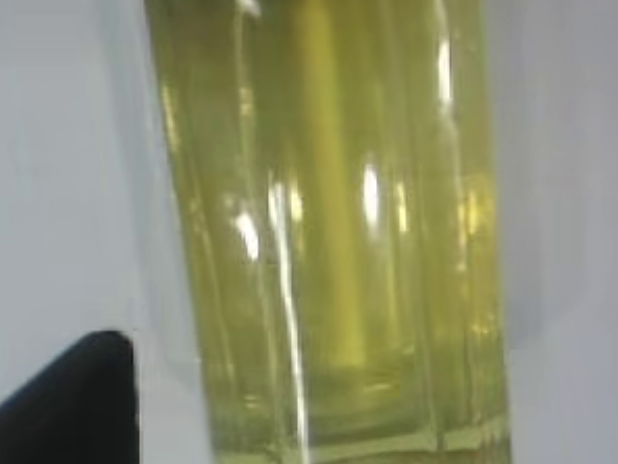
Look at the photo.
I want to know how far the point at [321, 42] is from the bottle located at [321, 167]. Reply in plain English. It's about 22 millimeters.
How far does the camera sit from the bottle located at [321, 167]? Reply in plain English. Estimated at 177 millimeters.
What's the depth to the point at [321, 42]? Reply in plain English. Somewhere near 170 millimeters.
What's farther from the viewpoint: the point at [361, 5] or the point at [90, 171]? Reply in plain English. The point at [90, 171] is farther.
